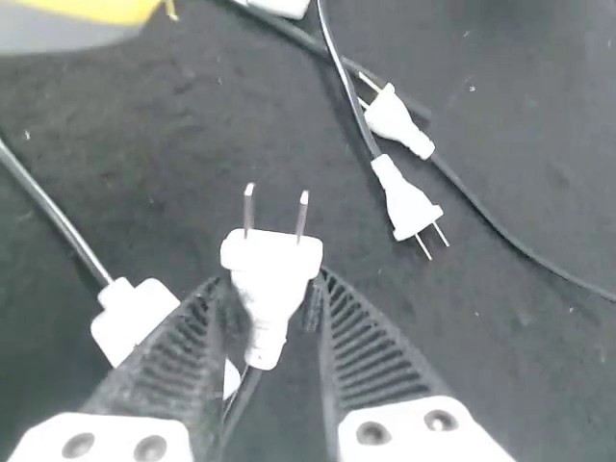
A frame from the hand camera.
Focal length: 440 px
Depth order question: does the white two-prong plug at column 271, row 267 come after the white outlet socket at column 132, row 313 going away from the camera? Nope.
Looking at this photo, what's the depth of the surface at column 50, row 416, in millimetres? That's 148 mm.
Tell me: the surface at column 108, row 346 or the surface at column 300, row 103, which is nearer the camera? It looks like the surface at column 108, row 346 is nearer.
From the camera's point of view, how much farther is the surface at column 296, row 392 than the surface at column 26, row 446, in millimetres? It's 109 mm farther away.
Checking: how far is the surface at column 127, row 403 from my camera right now, in millimetres? It's 77 mm away.
How much distance separates the camera from the surface at column 117, row 65, in millimetres? It's 186 mm away.
Find the real distance, not the image one, between the white two-prong plug at column 271, row 267 and the white outlet socket at column 132, row 313. Use millimetres. Straight line: 75 mm.
